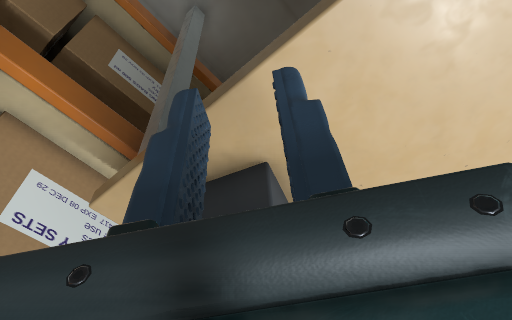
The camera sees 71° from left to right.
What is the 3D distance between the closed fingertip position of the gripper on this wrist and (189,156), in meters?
0.04

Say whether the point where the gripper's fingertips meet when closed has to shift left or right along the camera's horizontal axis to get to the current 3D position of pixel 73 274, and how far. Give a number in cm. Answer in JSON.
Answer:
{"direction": "left", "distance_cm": 2.7}

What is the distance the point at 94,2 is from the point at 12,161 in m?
0.56

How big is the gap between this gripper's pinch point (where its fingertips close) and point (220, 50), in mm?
1050

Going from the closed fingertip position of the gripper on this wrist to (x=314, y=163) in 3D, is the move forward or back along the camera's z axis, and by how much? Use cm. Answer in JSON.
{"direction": "back", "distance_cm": 5.8}

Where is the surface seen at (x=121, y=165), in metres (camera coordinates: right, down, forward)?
(-0.237, 0.010, 0.629)

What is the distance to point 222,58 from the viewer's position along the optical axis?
116.0 cm

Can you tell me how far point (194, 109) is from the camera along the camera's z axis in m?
0.13

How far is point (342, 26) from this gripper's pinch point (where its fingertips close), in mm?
204

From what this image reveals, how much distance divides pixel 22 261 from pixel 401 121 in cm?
37.3

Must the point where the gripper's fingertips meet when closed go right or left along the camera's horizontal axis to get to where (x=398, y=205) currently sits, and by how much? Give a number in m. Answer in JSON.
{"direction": "right", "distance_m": 0.031}

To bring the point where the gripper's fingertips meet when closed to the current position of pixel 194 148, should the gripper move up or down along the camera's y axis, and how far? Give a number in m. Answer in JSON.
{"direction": "down", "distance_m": 0.022}

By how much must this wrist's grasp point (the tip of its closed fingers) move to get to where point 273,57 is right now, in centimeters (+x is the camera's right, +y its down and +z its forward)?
(2.3, -6.9, 17.8)

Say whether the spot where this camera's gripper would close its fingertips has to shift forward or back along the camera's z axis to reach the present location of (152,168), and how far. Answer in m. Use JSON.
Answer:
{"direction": "back", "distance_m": 0.043}

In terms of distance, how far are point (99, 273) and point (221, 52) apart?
1146mm

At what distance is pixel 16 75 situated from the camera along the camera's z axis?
1.701 ft

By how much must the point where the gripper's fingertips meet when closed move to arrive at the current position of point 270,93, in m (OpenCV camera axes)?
(0.021, -0.040, 0.201)

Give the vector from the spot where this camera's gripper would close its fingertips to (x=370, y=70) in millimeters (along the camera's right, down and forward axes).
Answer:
(116, -60, 190)

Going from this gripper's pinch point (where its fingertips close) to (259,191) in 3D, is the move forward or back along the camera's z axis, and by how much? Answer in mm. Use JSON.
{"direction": "forward", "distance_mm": 219}

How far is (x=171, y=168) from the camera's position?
10.6cm
